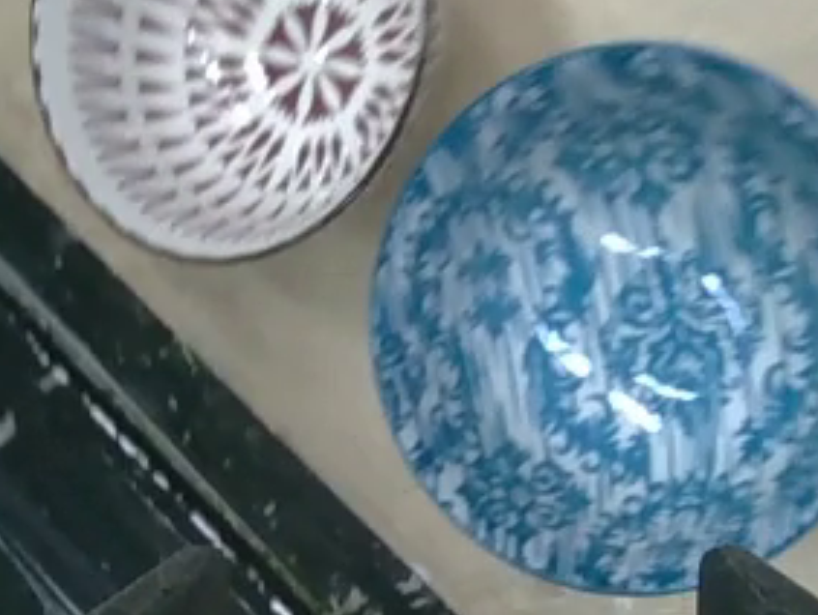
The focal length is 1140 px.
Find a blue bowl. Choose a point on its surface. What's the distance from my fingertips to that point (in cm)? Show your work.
Where the fingertips would meet: pixel (460, 571), depth ≈ 15.0 cm
Blue bowl: pixel (639, 288), depth ≈ 29.0 cm
Ahead = object depth − fingertip depth = 29.0 − 15.0 = 14.0 cm
Right of the fingertips ≈ 4.4 cm
Down from the fingertips ≈ -5.7 cm
Distance = √(ahead² + right² + down²) = √(14.0² + 4.4² + (-5.7)²) = 15.7 cm
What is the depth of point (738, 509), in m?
0.259
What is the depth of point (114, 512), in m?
0.373
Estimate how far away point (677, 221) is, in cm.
28.1
